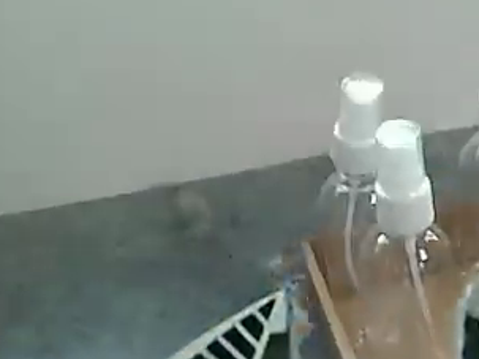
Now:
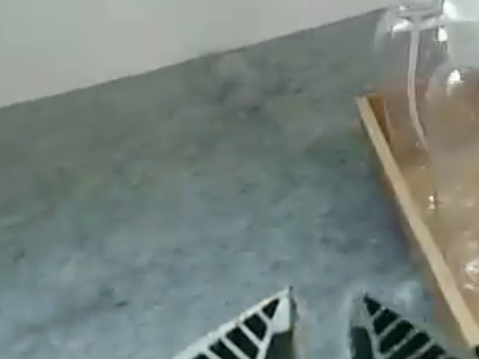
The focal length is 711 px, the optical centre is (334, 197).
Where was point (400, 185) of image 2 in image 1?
[334, 319]
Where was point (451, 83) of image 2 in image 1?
[379, 242]
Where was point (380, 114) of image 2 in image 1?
[319, 256]
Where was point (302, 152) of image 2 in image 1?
[250, 281]
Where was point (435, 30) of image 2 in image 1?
[369, 194]
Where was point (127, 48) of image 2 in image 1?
[95, 175]
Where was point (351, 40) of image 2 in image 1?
[298, 181]
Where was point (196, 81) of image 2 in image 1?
[157, 209]
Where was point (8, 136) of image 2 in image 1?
out of view
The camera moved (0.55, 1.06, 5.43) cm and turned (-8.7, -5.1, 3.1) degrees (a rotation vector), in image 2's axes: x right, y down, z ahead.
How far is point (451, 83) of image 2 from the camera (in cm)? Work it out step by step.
Same point in image 1: (379, 242)
Lens distortion: small
Corrected for the turn = (379, 242) rotated by (8.7, 5.1, -3.1) degrees = (443, 129)
Disparity in y = 129 - 83 = 46 px
Pixels from centre = 129 - 197 = -68 px
Depth = (focal length * move down - pixels from centre * move ahead) / disparity = (711 * 1.06 - (-68) * 5.43) / 46 = (753.66 - (-369.24)) / 46 = 1122.9 / 46 = 24.4 cm
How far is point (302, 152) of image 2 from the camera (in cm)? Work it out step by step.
Same point in image 1: (250, 281)
Lens distortion: small
Corrected for the turn = (250, 281) rotated by (8.7, 5.1, -3.1) degrees = (316, 175)
Disparity in y = 175 - 152 = 23 px
Pixels from centre = 175 - 197 = -22 px
Depth = (focal length * move down - pixels from centre * move ahead) / disparity = (711 * 1.06 - (-22) * 5.43) / 23 = (753.66 - (-119.46)) / 23 = 873.12 / 23 = 38.0 cm
